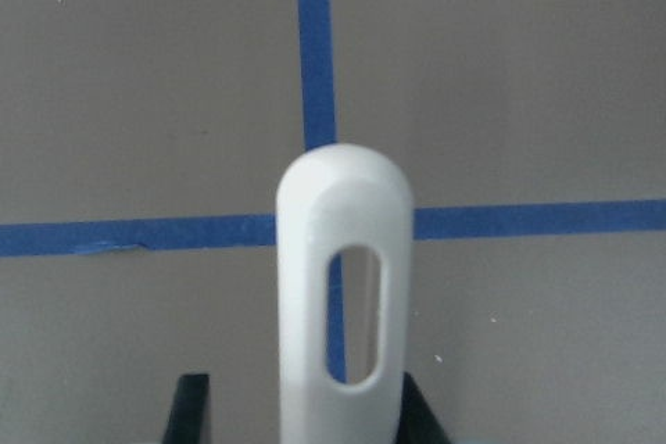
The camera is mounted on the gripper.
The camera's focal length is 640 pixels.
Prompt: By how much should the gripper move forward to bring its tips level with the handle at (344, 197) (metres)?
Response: About 0.007 meters.

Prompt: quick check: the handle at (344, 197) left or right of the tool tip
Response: Right.

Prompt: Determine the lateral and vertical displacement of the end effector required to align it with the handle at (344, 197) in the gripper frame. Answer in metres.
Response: 0.013 meters right / 0.053 meters up.

